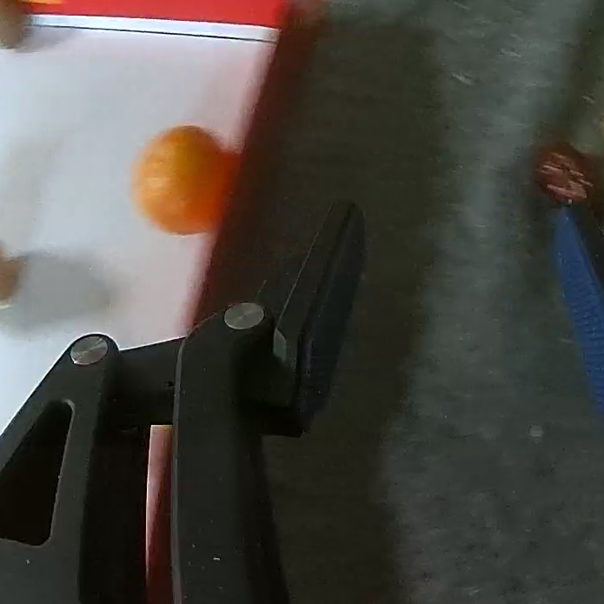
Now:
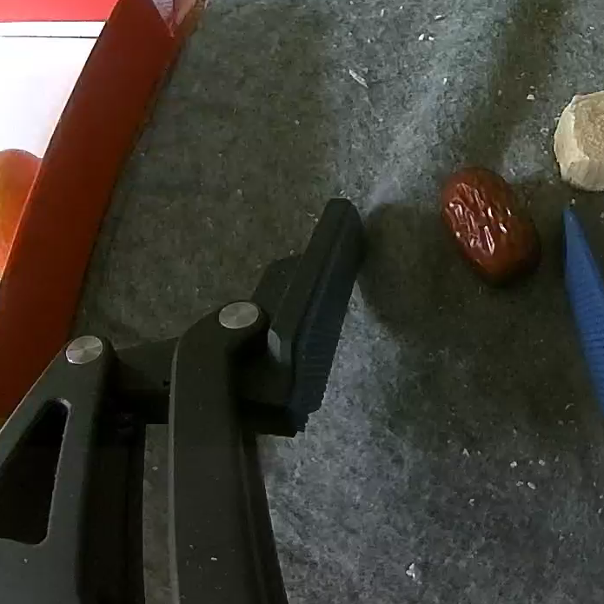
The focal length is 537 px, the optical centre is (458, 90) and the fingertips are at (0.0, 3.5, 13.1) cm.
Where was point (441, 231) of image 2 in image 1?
[537, 188]
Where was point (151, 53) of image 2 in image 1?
[295, 53]
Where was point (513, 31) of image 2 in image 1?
[576, 51]
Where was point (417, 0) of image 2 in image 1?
[501, 24]
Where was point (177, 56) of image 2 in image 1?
[309, 57]
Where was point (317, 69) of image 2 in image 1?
[430, 73]
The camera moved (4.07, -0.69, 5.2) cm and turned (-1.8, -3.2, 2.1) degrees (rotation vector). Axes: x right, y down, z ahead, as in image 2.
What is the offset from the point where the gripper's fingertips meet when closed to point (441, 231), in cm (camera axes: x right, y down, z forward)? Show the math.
Match in image 1: (537, 188)
Lens distortion: small
Corrected for the turn = (537, 188) rotated by (1.8, 3.2, -2.1) degrees = (571, 168)
Disparity in x = 571 - 441 = 130 px
Pixels from centre = 571 - 458 = 113 px
Depth = (focal length * move right - pixels from centre * move ahead) / disparity = (537 * 4.07 - 113 * 5.2) / 130 = (2185.59 - 587.6) / 130 = 1597.99 / 130 = 12.3 cm
Right of the camera = (x - centre x) * depth / focal length = (441 - 458) * 12.3 / 537 = -0.4 cm
Down from the camera = (y - centre y) * depth / focal length = (231 - 90) * 12.3 / 537 = 3.2 cm
From the fingertips = (right, down, depth) - fingertips = (-0.4, 3.2, 12.3) - (0.0, 3.5, 13.1) = (-0.4, -0.3, -0.8) cm
Is that point where the fingertips would close? yes
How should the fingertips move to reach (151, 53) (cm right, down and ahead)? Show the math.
Match in image 1: (295, 53)
Lens distortion: too large to triangulate
Estimated depth ~ 13.9 cm
Right of the camera ~ -9.0 cm
Down from the camera ~ -1.1 cm
From the fingertips = (right, down, depth) - fingertips = (-9.0, -1.1, 13.9) - (0.0, 3.5, 13.1) = (-9.0, -4.6, 0.8) cm
Is that point where the fingertips would close? no
